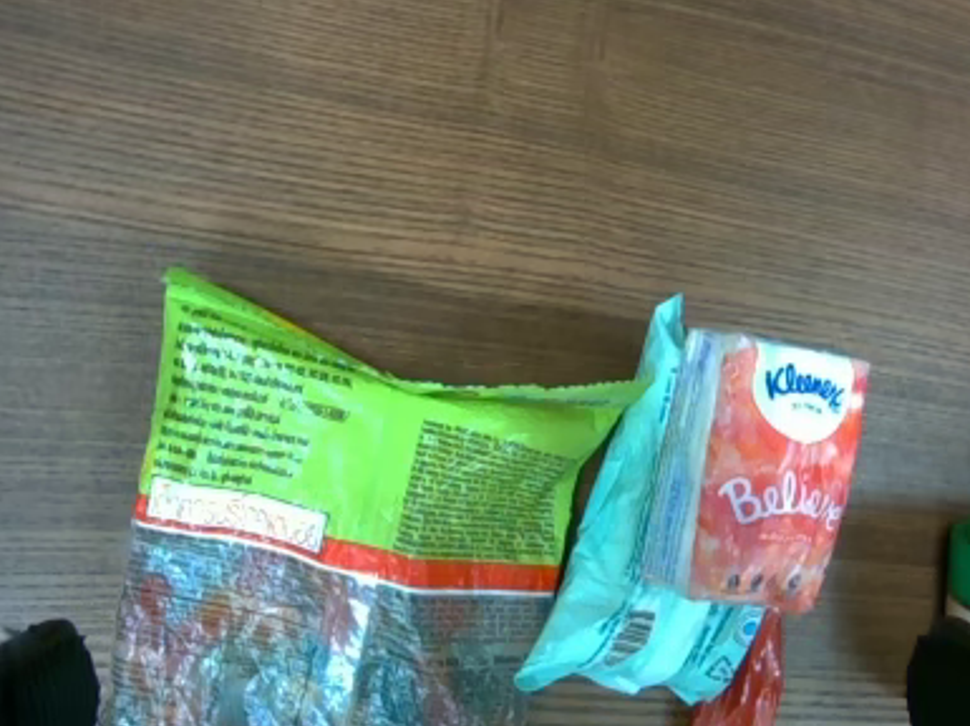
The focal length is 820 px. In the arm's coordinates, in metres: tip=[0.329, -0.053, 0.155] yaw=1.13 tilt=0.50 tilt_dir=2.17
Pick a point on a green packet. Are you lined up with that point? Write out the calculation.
Green packet: at (356, 497)
Going straight down, the gripper lands at: (370, 477)
Error right in the picture: about -0.004 m
Error up in the picture: about -0.005 m
Picture right, in the arm's axes = (cos(yaw), sin(yaw)) = (cos(1.13), sin(1.13)) = (0.427, 0.904)
Picture up, in the arm's axes = (-sin(yaw), cos(yaw)) = (-0.904, 0.427)
Move = error right * picture right + error up * picture up = -0.004 * (0.427, 0.904) + (-0.005) * (-0.904, 0.427) = (0.003, -0.006) m
Goal = tip + move = (0.329, -0.053) + (0.003, -0.006) = (0.332, -0.059) m
Distance to move = sqrt(0.003^2 + (-0.006)^2) = 0.007 m
Lined up (within 0.02 m)? 0.007 < 0.02, so yes
